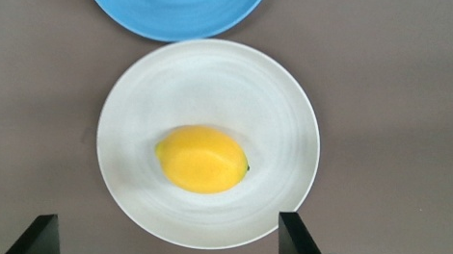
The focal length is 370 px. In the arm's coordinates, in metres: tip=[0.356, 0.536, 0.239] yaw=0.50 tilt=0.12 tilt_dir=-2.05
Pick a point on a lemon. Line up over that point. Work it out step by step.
Lemon: at (202, 160)
Going straight down, the gripper lands at: (203, 101)
Offset right in the image ≈ 0.004 m
Offset up in the image ≈ -0.041 m
Image right, in the arm's axes = (cos(yaw), sin(yaw)) = (cos(0.50), sin(0.50)) = (0.878, 0.479)
Image up, in the arm's axes = (-sin(yaw), cos(yaw)) = (-0.479, 0.878)
Move = offset right × image right + offset up × image up = 0.004 × (0.878, 0.479) + (-0.041) × (-0.479, 0.878) = (0.023, -0.034) m
New position = tip + move = (0.356, 0.536) + (0.023, -0.034) = (0.379, 0.502) m
Length of the move = √(0.023² + (-0.034)²) = 0.041 m
Lined up before the move (within 0.02 m)? 0.041 ≥ 0.02, so no
